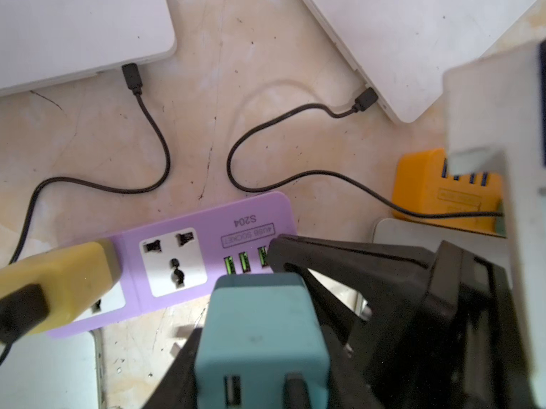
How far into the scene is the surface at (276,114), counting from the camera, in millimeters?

178

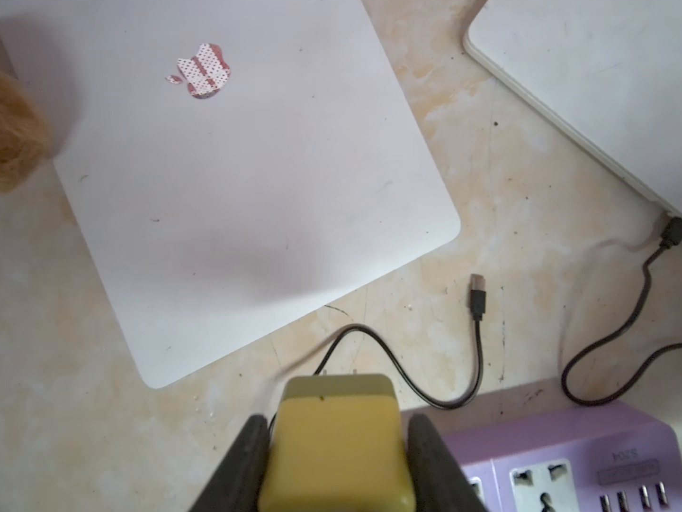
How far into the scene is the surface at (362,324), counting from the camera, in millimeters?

206

